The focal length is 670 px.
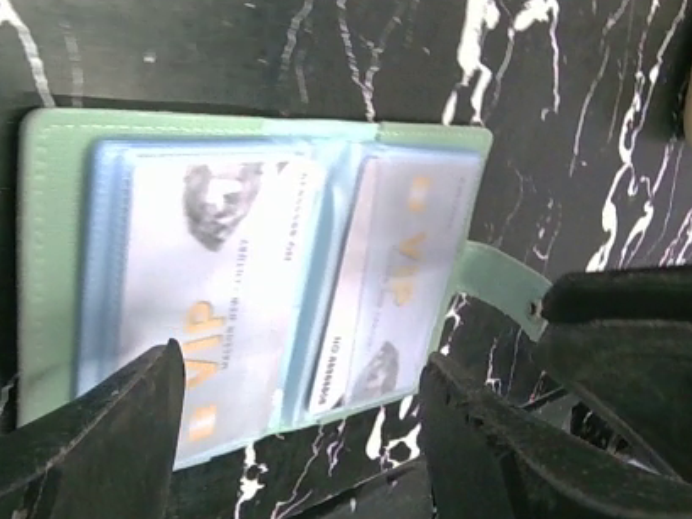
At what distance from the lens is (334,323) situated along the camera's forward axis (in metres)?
0.206

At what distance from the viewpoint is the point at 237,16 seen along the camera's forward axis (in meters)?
0.154

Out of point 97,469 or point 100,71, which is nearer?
point 97,469

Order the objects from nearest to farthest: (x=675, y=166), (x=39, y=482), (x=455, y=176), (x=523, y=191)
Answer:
(x=39, y=482) < (x=455, y=176) < (x=523, y=191) < (x=675, y=166)

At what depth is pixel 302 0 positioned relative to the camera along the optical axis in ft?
0.539

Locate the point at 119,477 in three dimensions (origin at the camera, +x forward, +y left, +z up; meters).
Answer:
(0.098, 0.035, -0.033)

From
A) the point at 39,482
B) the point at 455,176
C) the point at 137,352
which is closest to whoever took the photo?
the point at 39,482

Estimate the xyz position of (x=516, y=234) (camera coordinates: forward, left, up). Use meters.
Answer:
(0.283, -0.071, 0.010)

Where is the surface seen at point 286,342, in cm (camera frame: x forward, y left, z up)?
(19.4, 1.7, -2.4)

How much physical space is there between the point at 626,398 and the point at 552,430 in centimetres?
8.0

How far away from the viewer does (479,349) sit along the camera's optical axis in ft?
0.984

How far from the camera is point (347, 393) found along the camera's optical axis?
22.6 cm

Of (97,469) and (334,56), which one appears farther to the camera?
(334,56)

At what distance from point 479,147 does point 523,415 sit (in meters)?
0.145

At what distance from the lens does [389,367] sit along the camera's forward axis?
237 mm

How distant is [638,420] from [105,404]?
12.9 cm

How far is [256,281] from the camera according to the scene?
0.177m

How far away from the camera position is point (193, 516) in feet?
0.689

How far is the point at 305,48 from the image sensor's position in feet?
0.560

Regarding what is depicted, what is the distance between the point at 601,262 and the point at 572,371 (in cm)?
20.5

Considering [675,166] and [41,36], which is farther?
[675,166]

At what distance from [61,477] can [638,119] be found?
312 millimetres

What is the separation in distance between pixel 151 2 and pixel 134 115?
0.078 ft
